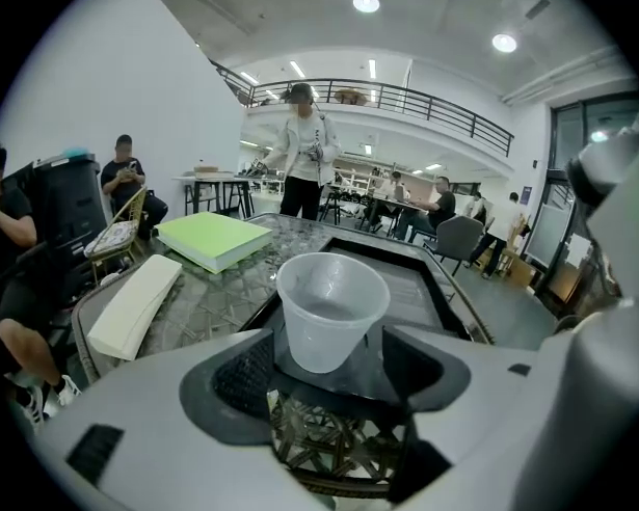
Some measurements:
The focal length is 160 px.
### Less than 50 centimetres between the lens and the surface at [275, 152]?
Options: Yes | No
No

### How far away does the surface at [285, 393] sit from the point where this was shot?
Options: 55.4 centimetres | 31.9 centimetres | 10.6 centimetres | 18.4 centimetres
10.6 centimetres

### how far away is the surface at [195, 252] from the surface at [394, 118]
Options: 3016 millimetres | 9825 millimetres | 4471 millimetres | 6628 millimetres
4471 millimetres

